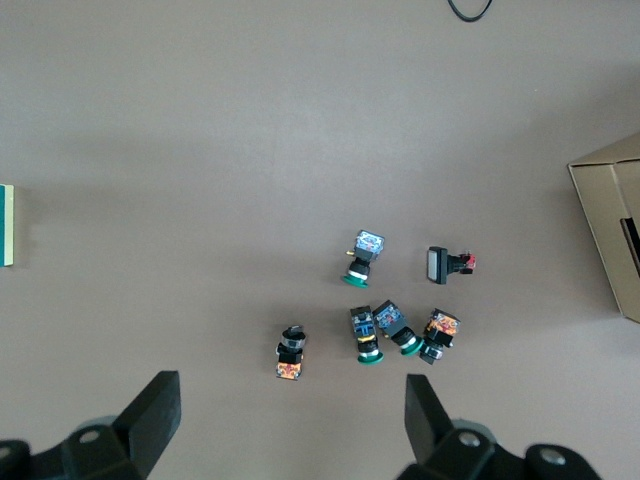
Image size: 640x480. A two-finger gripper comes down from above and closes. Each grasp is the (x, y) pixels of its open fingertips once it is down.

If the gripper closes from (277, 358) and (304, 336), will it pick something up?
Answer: No

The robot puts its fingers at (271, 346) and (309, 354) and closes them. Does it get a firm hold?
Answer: Yes

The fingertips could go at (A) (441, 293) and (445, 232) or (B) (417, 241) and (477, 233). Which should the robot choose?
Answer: A

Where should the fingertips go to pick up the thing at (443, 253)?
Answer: [[440, 293], [448, 234]]

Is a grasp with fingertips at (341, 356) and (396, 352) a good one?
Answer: Yes

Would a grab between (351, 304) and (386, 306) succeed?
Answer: No

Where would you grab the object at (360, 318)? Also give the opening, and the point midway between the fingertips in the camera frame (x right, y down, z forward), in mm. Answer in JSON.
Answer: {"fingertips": [[350, 333], [379, 331]], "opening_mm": 42, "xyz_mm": [63, 135, 573]}

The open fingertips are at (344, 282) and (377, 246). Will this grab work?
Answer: No

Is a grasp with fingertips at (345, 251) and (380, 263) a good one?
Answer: Yes

